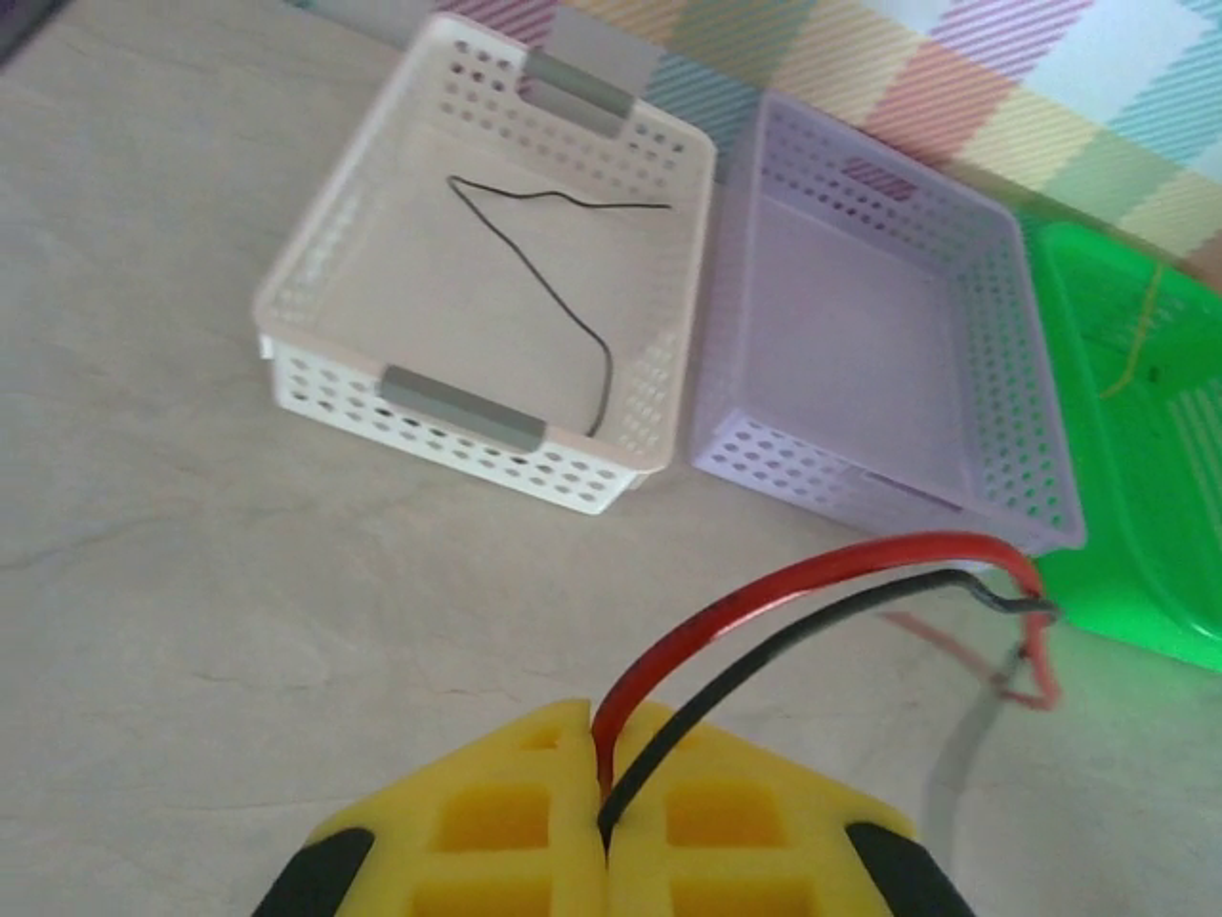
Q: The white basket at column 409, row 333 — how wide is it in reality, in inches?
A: 8.3in.
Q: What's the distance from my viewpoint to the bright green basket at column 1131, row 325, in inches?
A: 27.6in.
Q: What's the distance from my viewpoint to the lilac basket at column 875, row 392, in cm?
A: 58.5cm.
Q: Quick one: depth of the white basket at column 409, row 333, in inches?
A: 17.8in.
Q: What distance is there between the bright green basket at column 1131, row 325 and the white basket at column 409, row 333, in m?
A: 0.667m.
